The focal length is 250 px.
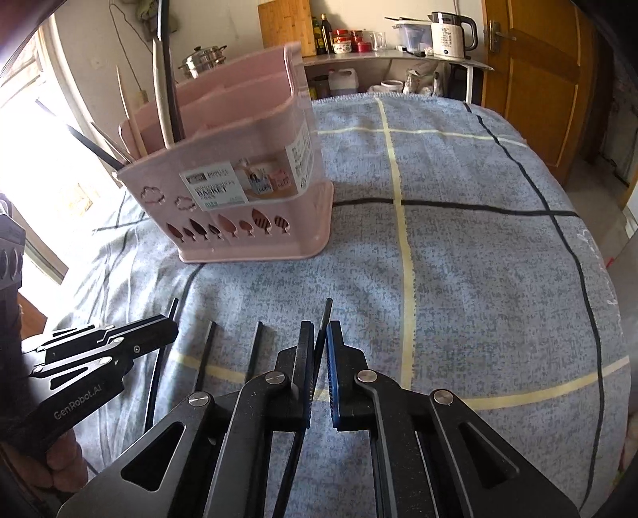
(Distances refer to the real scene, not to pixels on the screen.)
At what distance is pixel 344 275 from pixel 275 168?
82 mm

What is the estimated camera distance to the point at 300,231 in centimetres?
16.8

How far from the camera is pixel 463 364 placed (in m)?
0.113

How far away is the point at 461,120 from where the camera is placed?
27.4cm

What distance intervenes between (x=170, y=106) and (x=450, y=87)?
1.503 metres

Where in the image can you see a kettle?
(452, 29)

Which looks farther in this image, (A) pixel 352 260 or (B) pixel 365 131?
(B) pixel 365 131

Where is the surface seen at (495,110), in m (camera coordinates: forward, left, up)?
(0.796, -0.902, 0.797)

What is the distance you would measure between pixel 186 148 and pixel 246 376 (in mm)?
140

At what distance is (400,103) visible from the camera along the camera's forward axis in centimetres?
32.5

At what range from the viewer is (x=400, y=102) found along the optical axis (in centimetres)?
32.7

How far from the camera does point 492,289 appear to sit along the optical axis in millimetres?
132

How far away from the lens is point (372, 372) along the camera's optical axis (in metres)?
0.079

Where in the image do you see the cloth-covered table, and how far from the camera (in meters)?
[478,279], 0.139 meters

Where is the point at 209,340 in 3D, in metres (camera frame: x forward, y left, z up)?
(0.156, 0.076, -0.051)

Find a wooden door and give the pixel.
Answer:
(538, 71)

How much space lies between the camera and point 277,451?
10.7 cm

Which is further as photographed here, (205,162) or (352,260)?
(352,260)

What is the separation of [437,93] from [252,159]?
4.672ft

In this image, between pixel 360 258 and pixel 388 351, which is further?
pixel 360 258
